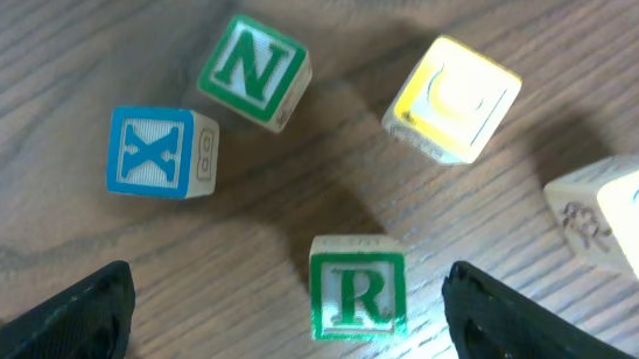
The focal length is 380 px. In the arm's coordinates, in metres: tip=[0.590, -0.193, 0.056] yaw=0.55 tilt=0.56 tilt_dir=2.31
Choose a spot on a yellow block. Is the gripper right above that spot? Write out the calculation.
Yellow block: at (454, 99)
Spot straight below the gripper: (298, 248)
Gap right in the picture: about 0.051 m
Gap up in the picture: about 0.052 m
Picture right, in the arm's axes = (cos(yaw), sin(yaw)) = (cos(0.55), sin(0.55)) = (0.853, 0.523)
Picture up, in the arm's axes = (-sin(yaw), cos(yaw)) = (-0.523, 0.853)
Move = gap right * picture right + gap up * picture up = 0.051 * (0.853, 0.523) + 0.052 * (-0.523, 0.853) = (0.016, 0.071) m
Target = tip + move = (0.590, -0.193) + (0.016, 0.071) = (0.606, -0.122) m
Length of the move = sqrt(0.016^2 + 0.071^2) = 0.073 m
Lined up (within 0.02 m)? 0.073 >= 0.02, so no
